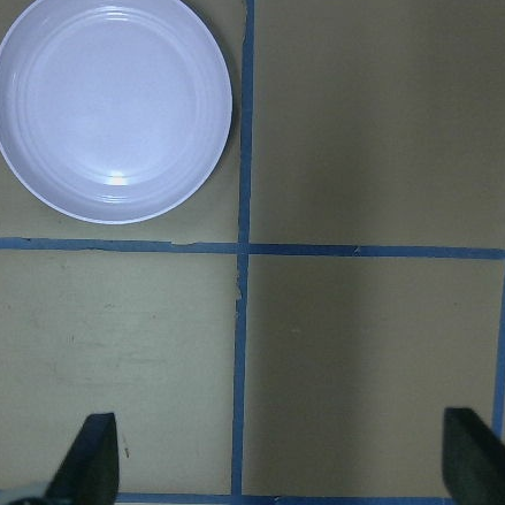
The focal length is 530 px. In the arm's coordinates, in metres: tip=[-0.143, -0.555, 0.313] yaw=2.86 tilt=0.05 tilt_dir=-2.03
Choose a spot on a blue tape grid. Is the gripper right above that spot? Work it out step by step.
Blue tape grid: at (244, 249)
Spot straight below the gripper: (249, 272)
Offset right in the picture: about -0.004 m
Offset up in the picture: about 0.022 m
Picture right, in the arm's axes = (cos(yaw), sin(yaw)) = (cos(2.86), sin(2.86)) = (-0.961, 0.278)
Picture up, in the arm's axes = (-sin(yaw), cos(yaw)) = (-0.278, -0.961)
Move = offset right * picture right + offset up * picture up = -0.004 * (-0.961, 0.278) + 0.022 * (-0.278, -0.961) = (-0.002, -0.022) m
Goal = tip + move = (-0.143, -0.555) + (-0.002, -0.022) = (-0.145, -0.577) m
Distance to move = sqrt((-0.002)^2 + (-0.022)^2) = 0.022 m
Lined up (within 0.02 m)? 0.022 >= 0.02, so no
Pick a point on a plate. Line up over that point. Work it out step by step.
Plate: at (111, 96)
Spot straight below the gripper: (249, 272)
Offset right in the picture: about -0.117 m
Offset up in the picture: about 0.158 m
Picture right, in the arm's axes = (cos(yaw), sin(yaw)) = (cos(2.86), sin(2.86)) = (-0.961, 0.278)
Picture up, in the arm's axes = (-sin(yaw), cos(yaw)) = (-0.278, -0.961)
Move = offset right * picture right + offset up * picture up = -0.117 * (-0.961, 0.278) + 0.158 * (-0.278, -0.961) = (0.069, -0.184) m
Goal = tip + move = (-0.143, -0.555) + (0.069, -0.184) = (-0.074, -0.739) m
Distance to move = sqrt(0.069^2 + (-0.184)^2) = 0.197 m
Lined up already (within 0.02 m)? 0.197 >= 0.02, so no
